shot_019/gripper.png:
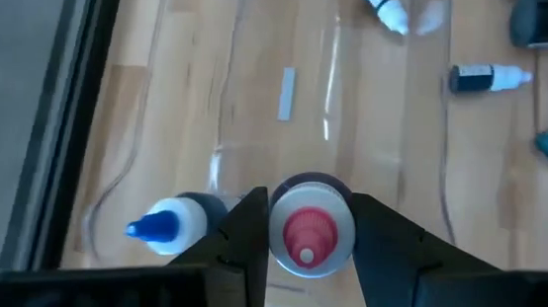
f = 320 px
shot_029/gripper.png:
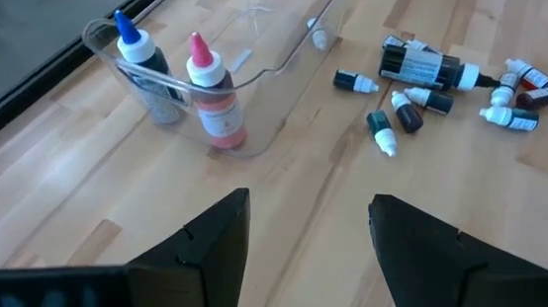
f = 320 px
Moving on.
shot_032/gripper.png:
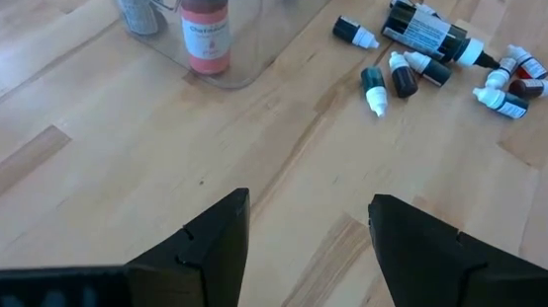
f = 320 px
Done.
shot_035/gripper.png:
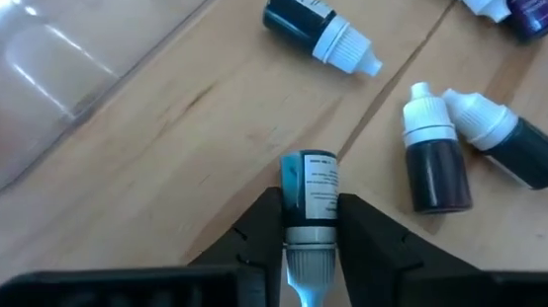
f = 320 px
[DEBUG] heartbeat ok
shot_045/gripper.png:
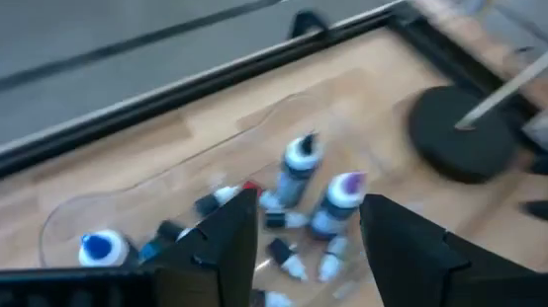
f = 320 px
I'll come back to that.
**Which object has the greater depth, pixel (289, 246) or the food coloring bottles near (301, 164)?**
Pixel (289, 246), I'd say.

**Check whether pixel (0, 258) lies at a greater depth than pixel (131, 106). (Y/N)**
N.

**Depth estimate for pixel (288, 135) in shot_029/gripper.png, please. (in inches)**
Maybe 12.7 inches.

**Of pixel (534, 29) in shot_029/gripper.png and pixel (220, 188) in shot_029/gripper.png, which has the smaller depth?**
Pixel (220, 188) in shot_029/gripper.png is nearer the lens.

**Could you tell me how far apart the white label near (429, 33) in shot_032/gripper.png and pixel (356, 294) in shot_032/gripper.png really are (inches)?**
About 9.7 inches, straight-line.

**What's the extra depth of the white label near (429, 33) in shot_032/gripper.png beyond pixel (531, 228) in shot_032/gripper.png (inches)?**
2.0 inches farther.

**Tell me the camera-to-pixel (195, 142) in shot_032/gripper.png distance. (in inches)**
10.1 inches.

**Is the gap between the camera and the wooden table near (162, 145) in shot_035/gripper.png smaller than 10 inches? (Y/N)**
Y.

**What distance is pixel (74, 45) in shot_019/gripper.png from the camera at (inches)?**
Looks like 11.8 inches.

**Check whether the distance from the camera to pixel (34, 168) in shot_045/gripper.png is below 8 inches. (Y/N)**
N.

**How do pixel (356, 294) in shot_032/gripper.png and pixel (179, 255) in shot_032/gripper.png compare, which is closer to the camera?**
Pixel (179, 255) in shot_032/gripper.png.

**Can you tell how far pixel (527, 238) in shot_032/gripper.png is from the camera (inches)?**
About 9.7 inches from the camera.

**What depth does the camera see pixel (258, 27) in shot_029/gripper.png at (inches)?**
Approximately 16.6 inches.

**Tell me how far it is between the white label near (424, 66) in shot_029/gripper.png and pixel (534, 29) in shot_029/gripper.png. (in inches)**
It comes to 7.4 inches.

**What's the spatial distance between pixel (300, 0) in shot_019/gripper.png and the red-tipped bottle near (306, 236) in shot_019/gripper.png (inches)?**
Estimated: 9.1 inches.

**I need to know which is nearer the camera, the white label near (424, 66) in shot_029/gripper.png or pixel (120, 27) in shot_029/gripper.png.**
Pixel (120, 27) in shot_029/gripper.png, I think.

